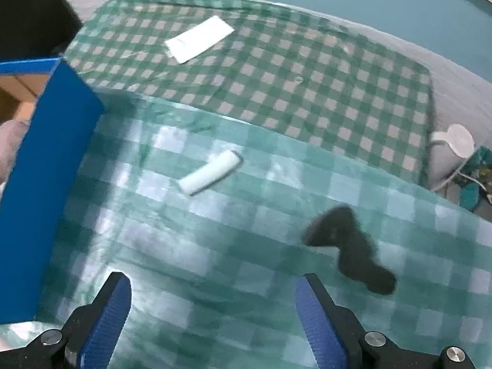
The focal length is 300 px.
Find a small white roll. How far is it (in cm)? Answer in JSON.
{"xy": [209, 174], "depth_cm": 32.2}
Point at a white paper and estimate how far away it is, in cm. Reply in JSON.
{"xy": [193, 42], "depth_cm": 80.6}
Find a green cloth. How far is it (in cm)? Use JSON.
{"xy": [293, 72], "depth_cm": 73.3}
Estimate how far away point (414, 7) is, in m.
0.52
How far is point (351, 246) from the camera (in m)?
0.26
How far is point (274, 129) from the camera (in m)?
0.68
